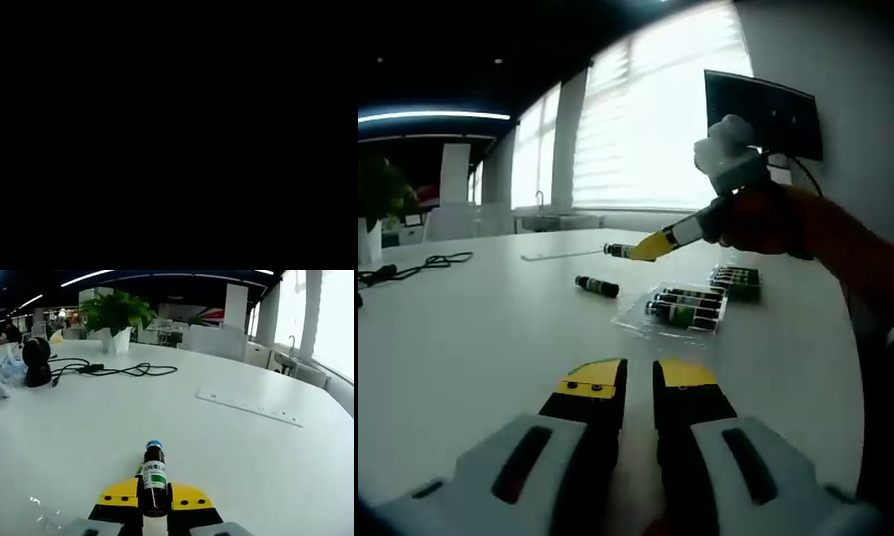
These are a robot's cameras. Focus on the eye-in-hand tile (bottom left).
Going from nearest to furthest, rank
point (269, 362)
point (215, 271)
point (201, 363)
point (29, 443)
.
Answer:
point (29, 443)
point (201, 363)
point (269, 362)
point (215, 271)

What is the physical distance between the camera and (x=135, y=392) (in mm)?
391

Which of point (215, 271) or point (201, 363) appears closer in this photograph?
point (201, 363)

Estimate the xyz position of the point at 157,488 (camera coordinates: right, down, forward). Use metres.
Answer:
(-0.011, 0.054, 0.096)

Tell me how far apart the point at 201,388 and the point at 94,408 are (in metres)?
0.285

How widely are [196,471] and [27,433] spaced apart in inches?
11.22

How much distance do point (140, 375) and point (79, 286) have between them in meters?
6.732

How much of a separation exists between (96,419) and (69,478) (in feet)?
0.438

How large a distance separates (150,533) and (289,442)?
0.299 m

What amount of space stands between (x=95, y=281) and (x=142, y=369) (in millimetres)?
6336

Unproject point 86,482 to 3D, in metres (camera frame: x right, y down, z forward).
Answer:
(-0.106, 0.095, 0.162)

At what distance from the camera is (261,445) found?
0.265m

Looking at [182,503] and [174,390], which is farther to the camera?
[174,390]

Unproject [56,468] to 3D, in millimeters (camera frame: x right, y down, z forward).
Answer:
(-155, 87, 164)

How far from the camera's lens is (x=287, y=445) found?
10.69 inches

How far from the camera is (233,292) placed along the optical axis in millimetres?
4368

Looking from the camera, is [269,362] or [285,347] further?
[285,347]

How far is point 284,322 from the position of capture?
3006mm

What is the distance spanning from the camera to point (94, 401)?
32.8 cm

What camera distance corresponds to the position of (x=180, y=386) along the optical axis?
453 mm

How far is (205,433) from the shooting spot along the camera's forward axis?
0.929 ft

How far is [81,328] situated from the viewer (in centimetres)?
383.4

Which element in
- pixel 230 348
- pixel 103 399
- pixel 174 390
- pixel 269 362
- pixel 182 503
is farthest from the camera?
pixel 269 362
